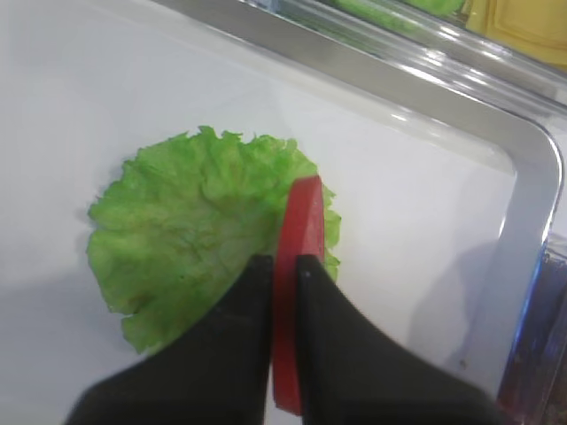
Estimate how far from the lens the lettuce at 199,230 is. Don't guess: give 'unknown' if it isn't shown.
Answer:
That's 207 mm.
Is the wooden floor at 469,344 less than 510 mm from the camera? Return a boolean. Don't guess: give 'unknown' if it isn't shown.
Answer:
unknown
